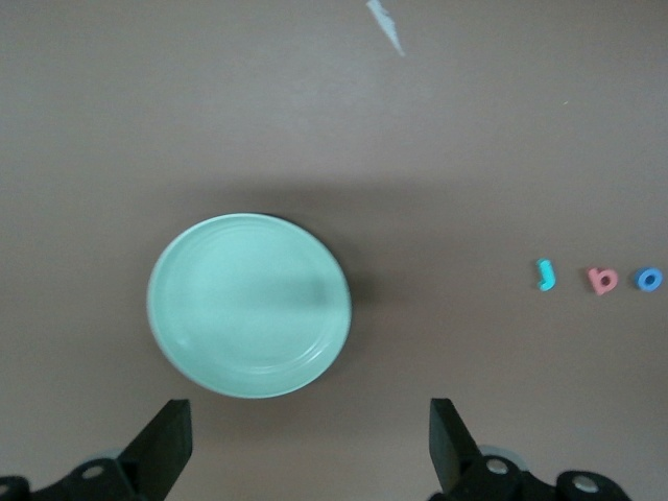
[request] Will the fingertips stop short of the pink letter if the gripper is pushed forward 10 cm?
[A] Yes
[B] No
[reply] A
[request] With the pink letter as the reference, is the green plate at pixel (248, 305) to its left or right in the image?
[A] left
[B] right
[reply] A
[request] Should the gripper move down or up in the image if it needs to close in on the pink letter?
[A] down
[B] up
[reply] B
